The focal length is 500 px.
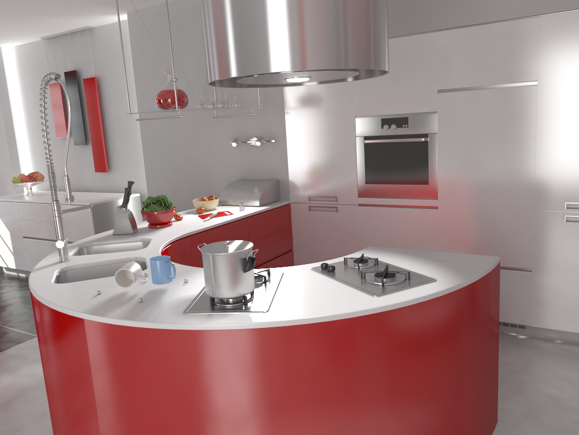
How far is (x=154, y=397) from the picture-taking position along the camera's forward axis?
1722 millimetres

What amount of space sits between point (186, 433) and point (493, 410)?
4.43 ft

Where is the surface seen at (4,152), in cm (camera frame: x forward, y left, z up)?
(612, 348, 79)

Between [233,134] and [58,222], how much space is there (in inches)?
79.7

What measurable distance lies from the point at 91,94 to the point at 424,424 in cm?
481

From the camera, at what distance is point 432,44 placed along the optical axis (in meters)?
3.29

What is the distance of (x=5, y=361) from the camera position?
3.48 metres

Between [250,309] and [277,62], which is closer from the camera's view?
[277,62]

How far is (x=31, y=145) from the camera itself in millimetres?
6150

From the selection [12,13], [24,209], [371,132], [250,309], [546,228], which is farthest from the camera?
[24,209]

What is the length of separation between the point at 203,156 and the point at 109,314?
287 centimetres

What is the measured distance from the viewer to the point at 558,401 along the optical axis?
2600 mm

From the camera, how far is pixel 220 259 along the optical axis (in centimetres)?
171

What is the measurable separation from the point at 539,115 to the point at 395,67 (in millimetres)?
975

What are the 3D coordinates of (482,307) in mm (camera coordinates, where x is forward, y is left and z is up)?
(2001, -771, -358)

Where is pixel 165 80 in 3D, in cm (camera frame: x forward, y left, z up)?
(455, 112, 124)

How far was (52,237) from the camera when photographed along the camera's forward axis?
5117mm

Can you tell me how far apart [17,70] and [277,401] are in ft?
19.4

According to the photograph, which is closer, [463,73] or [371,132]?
[463,73]

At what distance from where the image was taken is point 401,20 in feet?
11.0

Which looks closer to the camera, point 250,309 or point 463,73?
point 250,309

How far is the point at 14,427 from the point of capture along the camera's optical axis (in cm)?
267

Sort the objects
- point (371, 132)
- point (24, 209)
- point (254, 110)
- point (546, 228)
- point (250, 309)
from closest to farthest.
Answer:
point (250, 309) < point (546, 228) < point (371, 132) < point (254, 110) < point (24, 209)
